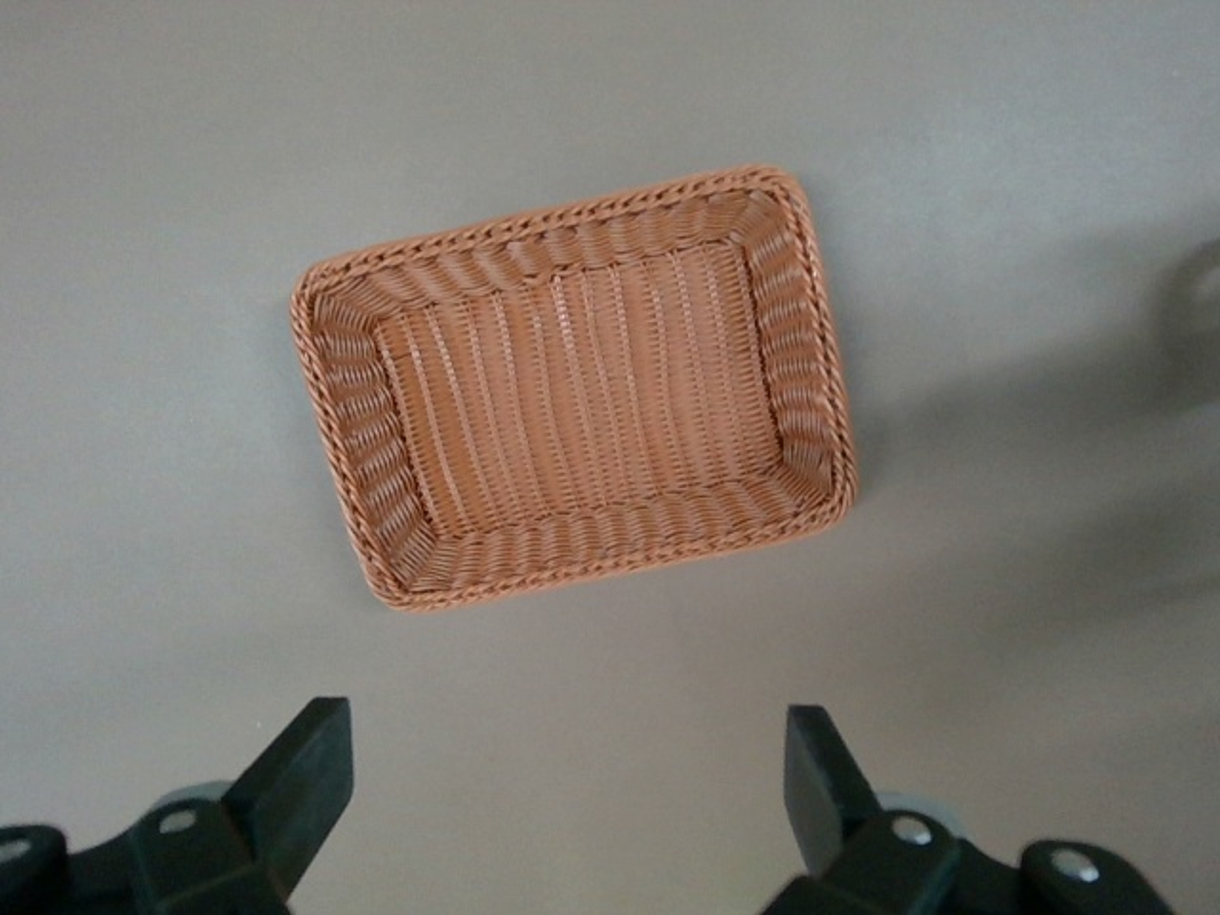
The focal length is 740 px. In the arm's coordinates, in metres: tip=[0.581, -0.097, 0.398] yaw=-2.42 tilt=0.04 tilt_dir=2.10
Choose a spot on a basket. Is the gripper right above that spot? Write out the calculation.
Basket: at (586, 389)
Where the gripper would land: (607, 479)
Error right in the picture ≈ -0.014 m
Error up in the picture ≈ 0.069 m
Picture right, in the arm's axes = (cos(yaw), sin(yaw)) = (cos(-2.42), sin(-2.42)) = (-0.751, -0.661)
Picture up, in the arm's axes = (-sin(yaw), cos(yaw)) = (0.661, -0.751)
Move = error right × picture right + error up × picture up = -0.014 × (-0.751, -0.661) + 0.069 × (0.661, -0.751) = (0.056, -0.043) m
New position = tip + move = (0.581, -0.097) + (0.056, -0.043) = (0.637, -0.140) m
Length of the move = √(0.056² + (-0.043)²) = 0.071 m
Lined up (within 0.02 m)? 0.071 ≥ 0.02, so no
